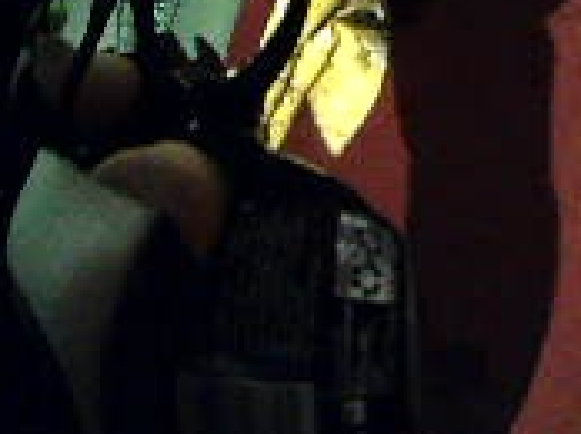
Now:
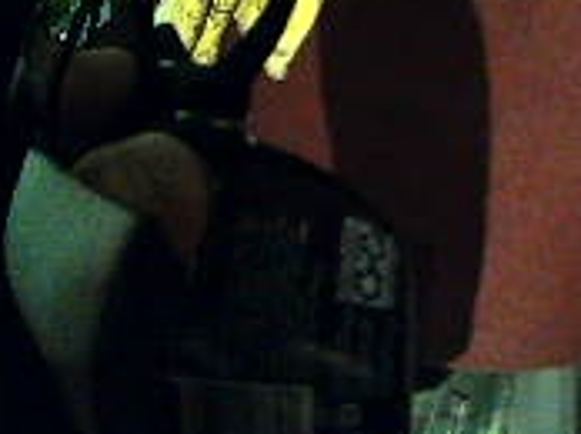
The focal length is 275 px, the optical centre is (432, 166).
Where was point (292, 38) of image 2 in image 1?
[351, 120]
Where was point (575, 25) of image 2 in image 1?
[580, 111]
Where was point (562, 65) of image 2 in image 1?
[570, 149]
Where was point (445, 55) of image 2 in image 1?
[472, 145]
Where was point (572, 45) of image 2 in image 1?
[578, 129]
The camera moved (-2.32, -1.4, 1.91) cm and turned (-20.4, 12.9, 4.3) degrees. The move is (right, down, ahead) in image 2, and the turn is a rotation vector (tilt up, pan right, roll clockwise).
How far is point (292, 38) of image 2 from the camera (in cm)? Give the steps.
In image 1: (351, 120)
Lens distortion: too large to triangulate
Depth ≈ 14.5 cm
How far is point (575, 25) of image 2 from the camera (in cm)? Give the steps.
In image 1: (580, 111)
Lens distortion: too large to triangulate
Depth ≈ 11.1 cm
